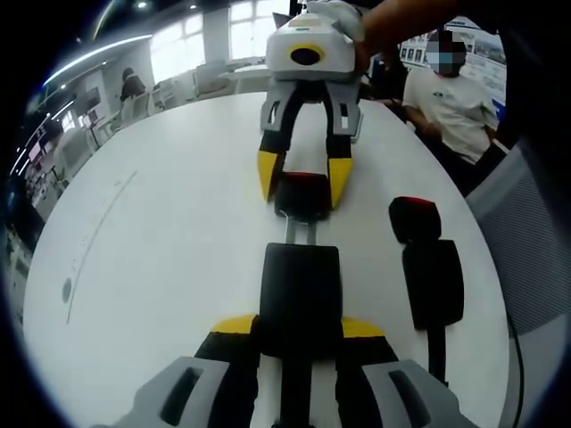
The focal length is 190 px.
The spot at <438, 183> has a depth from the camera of 23.1 cm.
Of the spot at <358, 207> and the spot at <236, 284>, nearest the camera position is the spot at <236, 284>.
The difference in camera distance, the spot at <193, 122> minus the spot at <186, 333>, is 24.5 cm.
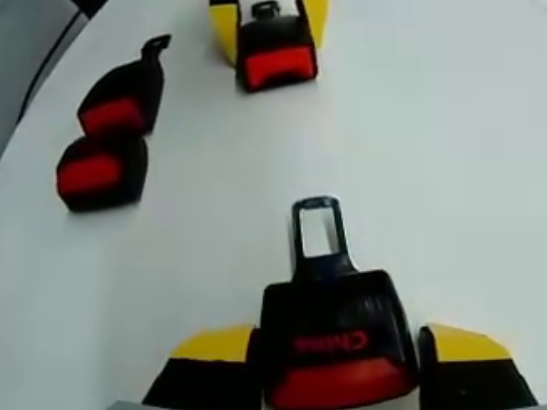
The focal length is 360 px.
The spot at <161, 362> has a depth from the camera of 13.9 cm.
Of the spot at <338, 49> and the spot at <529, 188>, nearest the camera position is the spot at <529, 188>.
